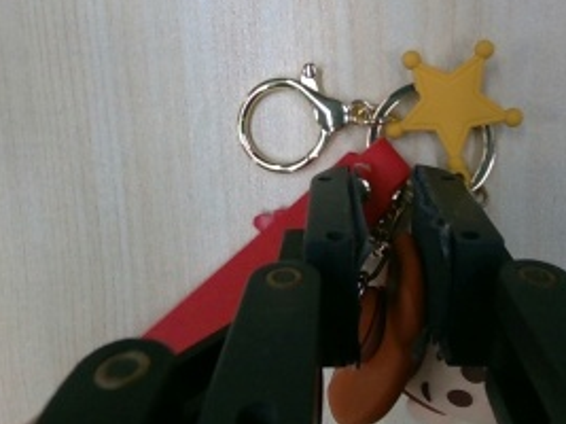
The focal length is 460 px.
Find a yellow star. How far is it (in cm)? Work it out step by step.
Pixel: (452, 109)
Edges: (436, 133), (489, 41)
Size in the image = √((489 - 436)² + (133 - 41)²) = 106 px
Real size ≈ 2.4 cm
Depth = focal length · real size / size in the image = 460 · 2.4 / 106 = 10.4 cm
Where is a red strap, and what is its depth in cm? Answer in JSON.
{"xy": [204, 312], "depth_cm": 10.1}
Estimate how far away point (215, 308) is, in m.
0.10
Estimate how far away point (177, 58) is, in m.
0.12
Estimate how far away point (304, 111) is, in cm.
11.4
